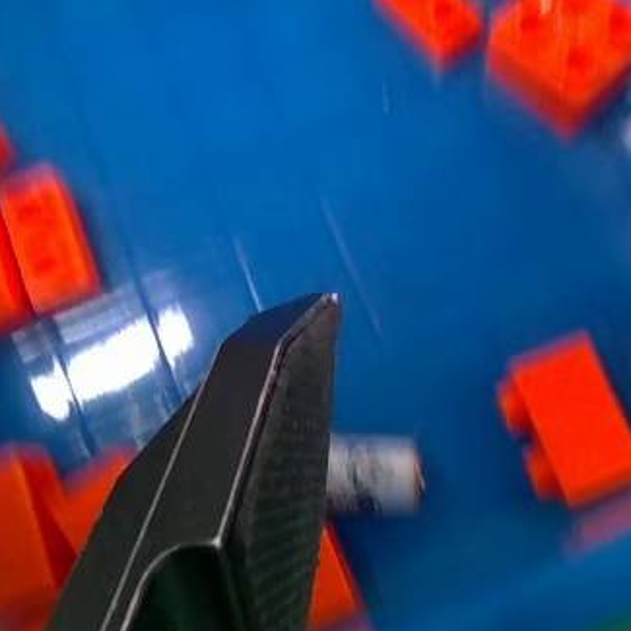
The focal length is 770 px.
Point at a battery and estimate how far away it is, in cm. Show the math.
Location: (371, 470)
Opposite edges: (374, 437), (374, 513)
Size in pixels = 513 - 437 = 76 px
Real size ~ 1.6 cm
Distance = focal length * real size / size in pixels = 770 * 1.6 / 76 = 16.2 cm
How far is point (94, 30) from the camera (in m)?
0.209
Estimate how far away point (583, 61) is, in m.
0.187
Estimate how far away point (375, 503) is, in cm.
15.8
